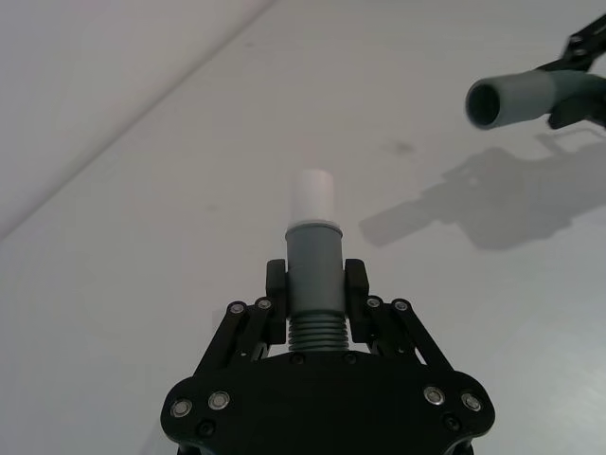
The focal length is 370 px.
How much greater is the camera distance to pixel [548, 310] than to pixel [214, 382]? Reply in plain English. Pixel [548, 310] sits 16.1 cm further back.
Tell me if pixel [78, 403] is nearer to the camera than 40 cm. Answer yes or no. yes
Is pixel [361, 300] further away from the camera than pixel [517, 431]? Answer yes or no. no
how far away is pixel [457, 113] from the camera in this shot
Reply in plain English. The depth is 42.1 cm.
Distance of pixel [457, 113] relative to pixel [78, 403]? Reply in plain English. Just about 44.6 cm.
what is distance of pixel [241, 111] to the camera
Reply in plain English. Pixel [241, 111] sits about 43.6 cm away.
